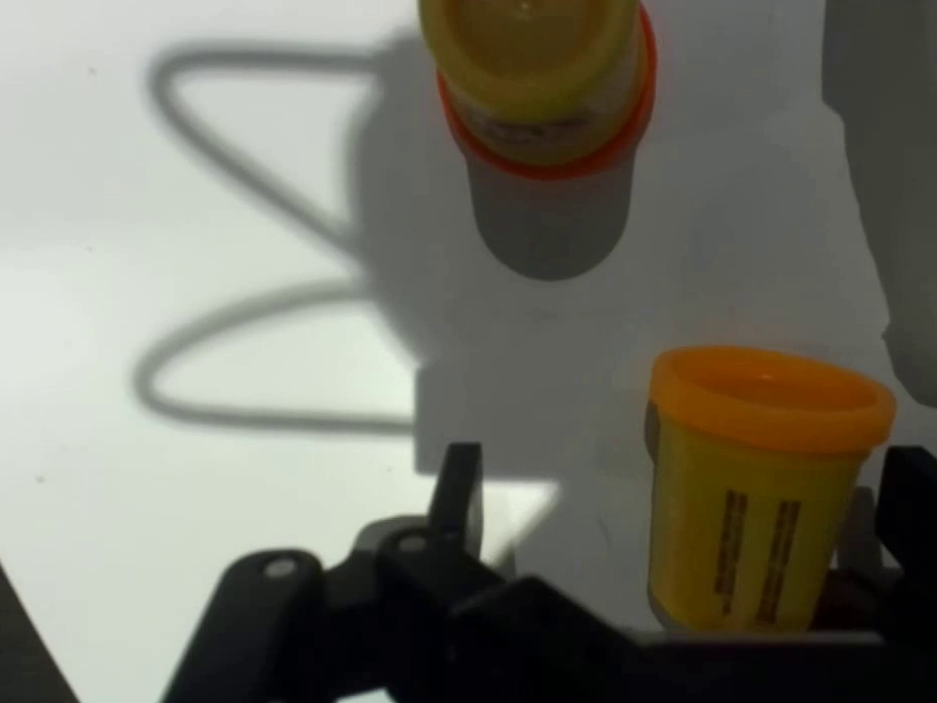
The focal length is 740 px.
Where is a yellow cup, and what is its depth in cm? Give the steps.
Pixel: (771, 418)
Edge pixels: (654, 489), (852, 489)
Apparent size = 852 - 654 = 198 px
Physical size ≈ 4.1 cm
Distance = focal length · physical size / apparent size = 740 · 4.1 / 198 = 15.3 cm
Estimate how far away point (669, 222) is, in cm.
18.3
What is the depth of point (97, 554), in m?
0.210
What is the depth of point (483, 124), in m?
0.148
